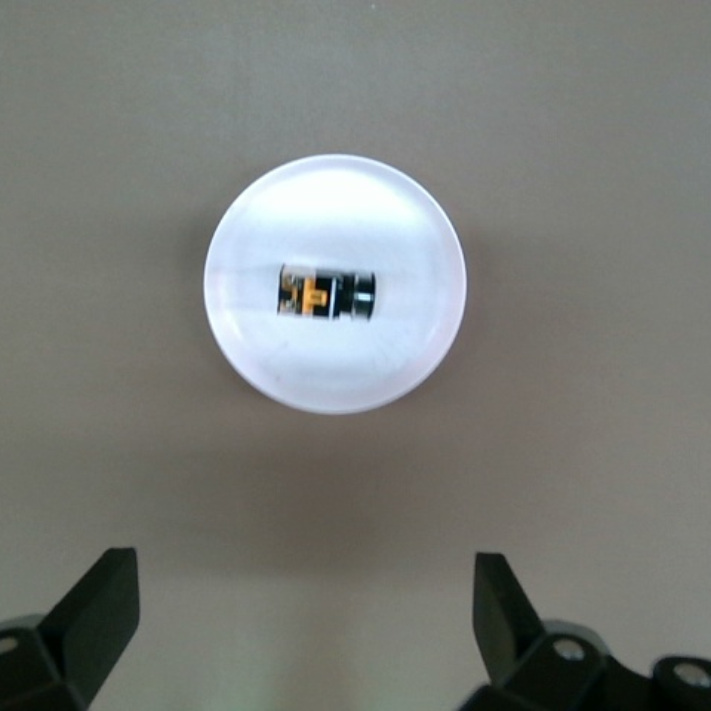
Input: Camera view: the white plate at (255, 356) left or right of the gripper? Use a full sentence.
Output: The lateral correction needed for the white plate at (255, 356) is to the left.
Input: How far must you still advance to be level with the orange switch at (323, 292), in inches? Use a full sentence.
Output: The axial distance from the jaws to the orange switch at (323, 292) is 9.1 in.
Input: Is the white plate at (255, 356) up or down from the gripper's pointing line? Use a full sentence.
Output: In the gripper's frame, pointing straight at the white plate at (255, 356) requires the gripper to move up.
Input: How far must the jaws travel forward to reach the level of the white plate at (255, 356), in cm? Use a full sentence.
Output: The forward offset of the white plate at (255, 356) from the gripper's fingertips along the approach axis is 27.4 cm.
